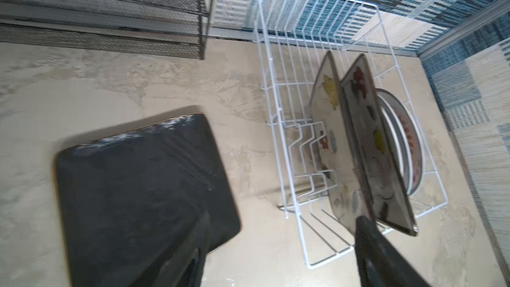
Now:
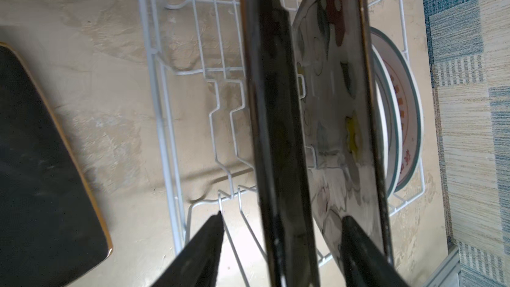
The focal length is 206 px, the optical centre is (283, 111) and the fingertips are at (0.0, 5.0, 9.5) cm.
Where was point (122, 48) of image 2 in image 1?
[241, 112]
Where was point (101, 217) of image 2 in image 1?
[236, 207]
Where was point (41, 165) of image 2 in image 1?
[210, 173]
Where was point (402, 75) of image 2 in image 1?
[403, 113]
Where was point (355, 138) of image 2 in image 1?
[379, 140]
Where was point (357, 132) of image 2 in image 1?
[380, 137]
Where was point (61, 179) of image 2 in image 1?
[219, 182]
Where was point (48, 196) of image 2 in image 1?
[214, 191]
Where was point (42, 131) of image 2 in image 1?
[212, 155]
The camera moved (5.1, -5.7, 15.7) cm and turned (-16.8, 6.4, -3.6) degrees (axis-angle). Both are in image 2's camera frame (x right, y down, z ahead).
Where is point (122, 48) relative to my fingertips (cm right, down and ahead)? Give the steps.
In image 1: (241, 112)
Lens distortion: small
With the camera's turn undone = (241, 112) rotated by (16.8, -6.4, 3.6) degrees = (216, 45)
Disparity in x = 216 - 122 = 94 px
Pixels from centre = 216 - 283 = -67 px
Depth = (focal length * move right - pixels from centre * move ahead) / disparity = (206 * 5.1 - (-67) * 15.7) / 94 = (1050.6 - (-1051.9)) / 94 = 2102.5 / 94 = 22.4 cm
Right of the camera ~ -17.7 cm
Down from the camera ~ -6.4 cm
From the fingertips = (right, down, depth) - fingertips = (-17.7, -6.4, 22.4) - (0.0, 5.0, 9.5) = (-17.7, -11.4, 12.9) cm
Between the fingers? no
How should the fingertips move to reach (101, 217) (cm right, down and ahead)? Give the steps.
In image 1: (236, 207)
Lens distortion: small
With the camera's turn undone = (236, 207) rotated by (16.8, -6.4, 3.6) degrees = (212, 139)
Disparity in x = 212 - 101 = 111 px
Pixels from centre = 212 - 283 = -71 px
Depth = (focal length * move right - pixels from centre * move ahead) / disparity = (206 * 5.1 - (-71) * 15.7) / 111 = (1050.6 - (-1114.7)) / 111 = 2165.3 / 111 = 19.5 cm
Right of the camera ~ -17.4 cm
Down from the camera ~ 9.5 cm
From the fingertips = (right, down, depth) - fingertips = (-17.4, 9.5, 19.5) - (0.0, 5.0, 9.5) = (-17.4, 4.5, 10.0) cm
Between the fingers? no
